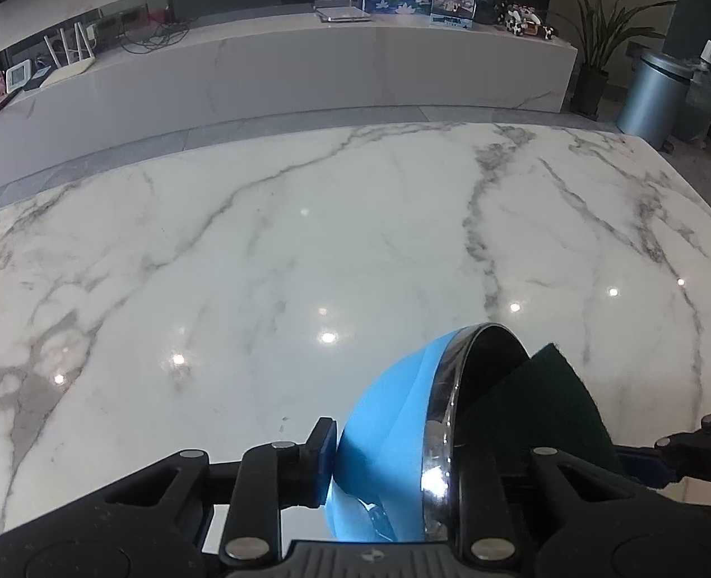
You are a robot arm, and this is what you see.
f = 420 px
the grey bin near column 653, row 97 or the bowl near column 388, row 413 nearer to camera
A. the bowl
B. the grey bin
A.
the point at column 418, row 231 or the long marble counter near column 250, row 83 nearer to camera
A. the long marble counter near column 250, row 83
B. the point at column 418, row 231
B.
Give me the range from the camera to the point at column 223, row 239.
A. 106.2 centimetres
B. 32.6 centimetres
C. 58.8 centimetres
B.
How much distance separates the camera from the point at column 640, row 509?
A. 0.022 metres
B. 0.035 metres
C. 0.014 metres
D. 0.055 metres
D.
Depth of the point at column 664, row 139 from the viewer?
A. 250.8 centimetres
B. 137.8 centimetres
B.
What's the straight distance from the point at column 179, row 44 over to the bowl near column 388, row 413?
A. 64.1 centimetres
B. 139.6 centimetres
B.
